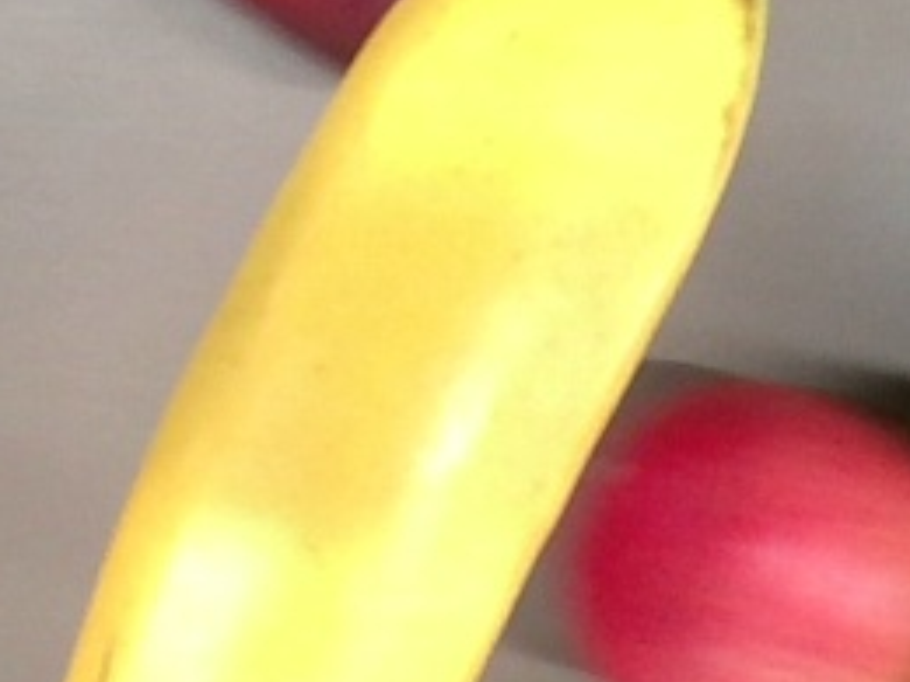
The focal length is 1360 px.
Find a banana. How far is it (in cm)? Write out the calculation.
Location: (428, 334)
Edges: (133, 492), (501, 627)
Span in the image = sqrt((501 - 133)^2 + (627 - 492)^2) = 392 px
Real span: about 3.3 cm
Depth = focal length * real span / span in the image = 1360 * 3.3 / 392 = 11.4 cm
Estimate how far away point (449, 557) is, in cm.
10.8
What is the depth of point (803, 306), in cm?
30.1
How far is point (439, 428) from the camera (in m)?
0.105
